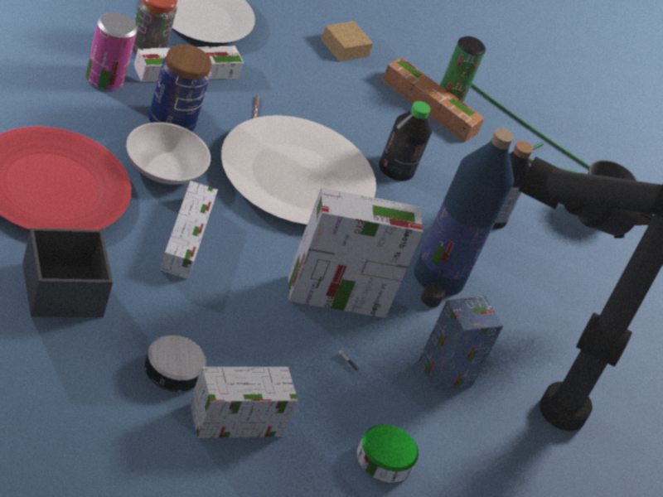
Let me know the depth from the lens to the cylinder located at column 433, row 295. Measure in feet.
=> 8.8ft
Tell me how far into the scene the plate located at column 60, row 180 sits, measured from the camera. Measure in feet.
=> 8.7ft
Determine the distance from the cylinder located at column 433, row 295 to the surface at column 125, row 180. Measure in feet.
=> 1.7ft
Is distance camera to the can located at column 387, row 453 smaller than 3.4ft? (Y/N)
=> N
